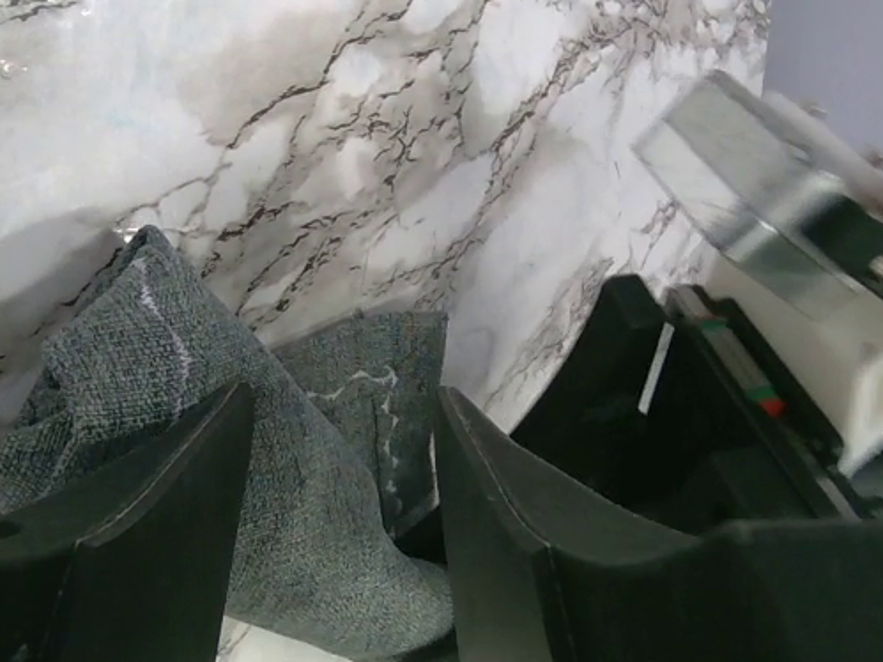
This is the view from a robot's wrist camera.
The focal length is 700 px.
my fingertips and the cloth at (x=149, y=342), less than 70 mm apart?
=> Yes.
